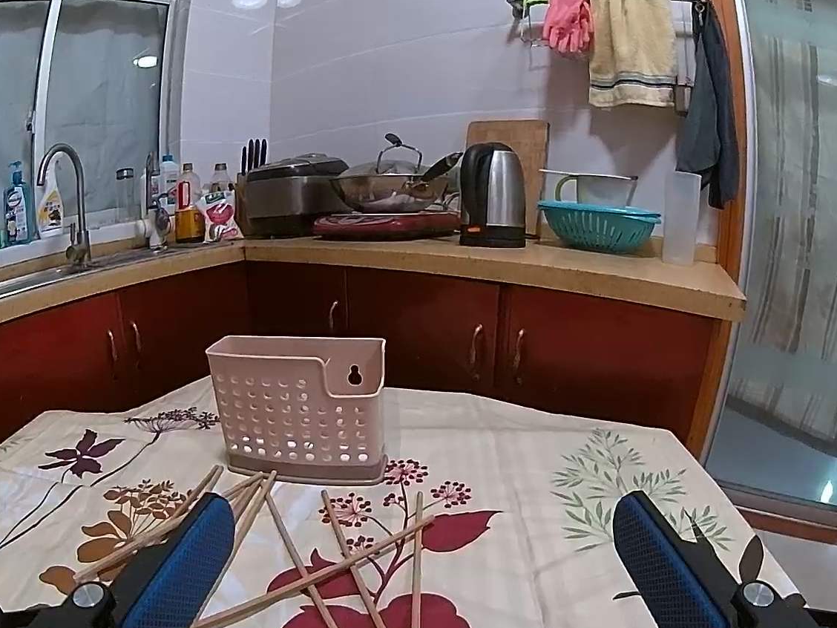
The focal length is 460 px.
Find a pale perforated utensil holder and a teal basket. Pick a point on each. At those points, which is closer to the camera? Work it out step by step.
Pale perforated utensil holder: pixel (297, 401), depth: about 44.5 cm
Teal basket: pixel (586, 226), depth: about 93.9 cm
Compare the depths: 44.5 < 93.9
Answer: pale perforated utensil holder
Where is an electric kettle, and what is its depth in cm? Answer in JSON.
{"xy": [491, 169], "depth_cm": 88.1}
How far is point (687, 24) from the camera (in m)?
0.802
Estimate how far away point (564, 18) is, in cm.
89.9
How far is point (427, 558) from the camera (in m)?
0.377
